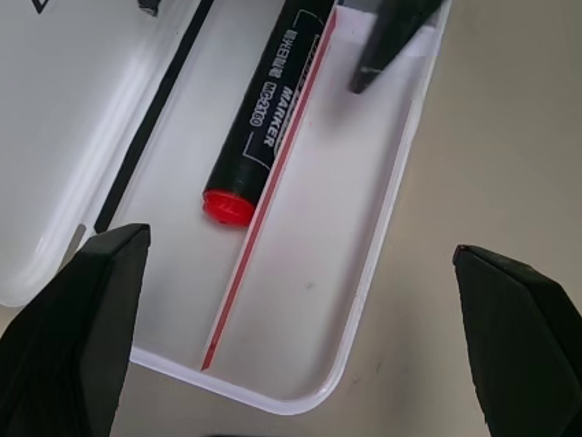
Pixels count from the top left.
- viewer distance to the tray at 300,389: 158 mm
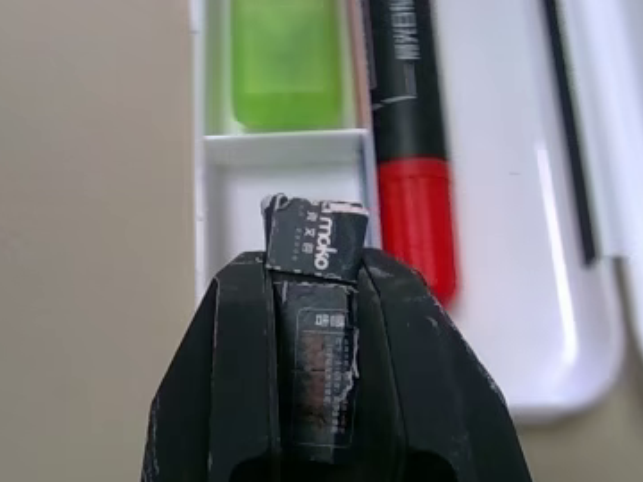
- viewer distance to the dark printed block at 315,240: 113 mm
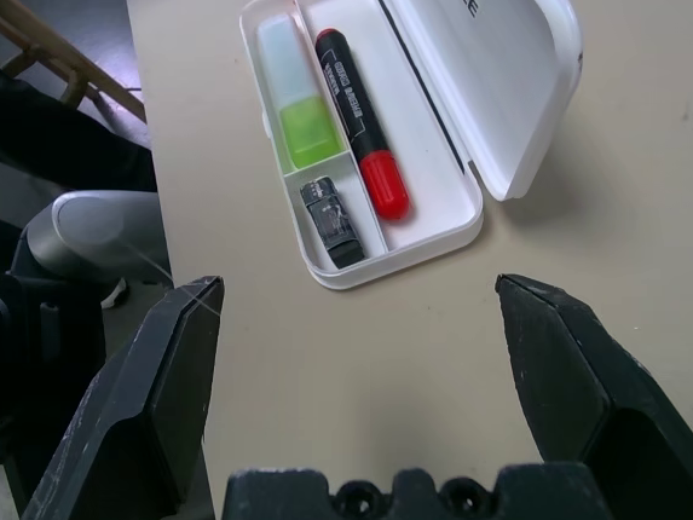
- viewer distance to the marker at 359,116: 244 mm
